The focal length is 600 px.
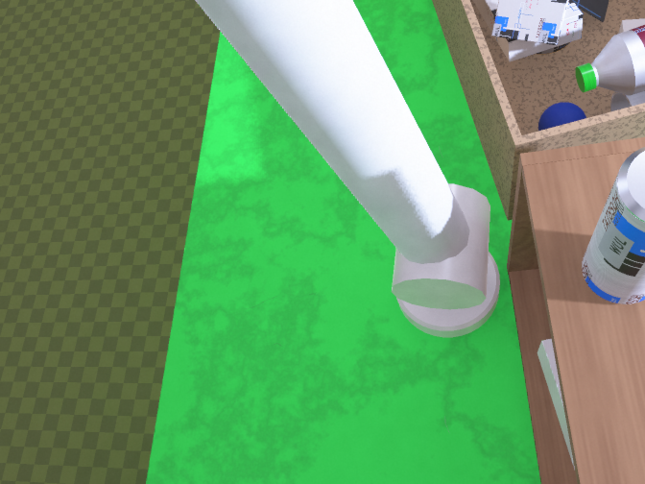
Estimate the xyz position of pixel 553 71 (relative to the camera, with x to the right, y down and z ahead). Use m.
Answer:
(0.311, -0.229, 0.807)

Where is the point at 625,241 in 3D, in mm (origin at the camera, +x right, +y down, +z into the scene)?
(175, 0, 346)

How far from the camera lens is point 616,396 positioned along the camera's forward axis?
40.4cm

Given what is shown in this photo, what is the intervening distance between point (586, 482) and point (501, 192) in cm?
40.9

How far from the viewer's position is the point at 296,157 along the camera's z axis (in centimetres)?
84.9

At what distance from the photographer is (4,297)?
164.4 centimetres

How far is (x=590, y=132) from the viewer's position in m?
0.589

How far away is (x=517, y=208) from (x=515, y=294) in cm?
16.5

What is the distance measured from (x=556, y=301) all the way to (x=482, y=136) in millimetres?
376

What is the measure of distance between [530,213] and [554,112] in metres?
0.300

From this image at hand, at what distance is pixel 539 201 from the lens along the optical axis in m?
0.472

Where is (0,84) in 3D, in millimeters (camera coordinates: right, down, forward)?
(-1047, -514, 1995)

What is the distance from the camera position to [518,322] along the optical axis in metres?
0.675

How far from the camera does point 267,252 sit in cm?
79.9

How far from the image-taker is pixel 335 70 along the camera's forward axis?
339mm

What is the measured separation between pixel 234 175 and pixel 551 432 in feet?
1.716

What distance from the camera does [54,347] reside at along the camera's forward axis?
1546mm
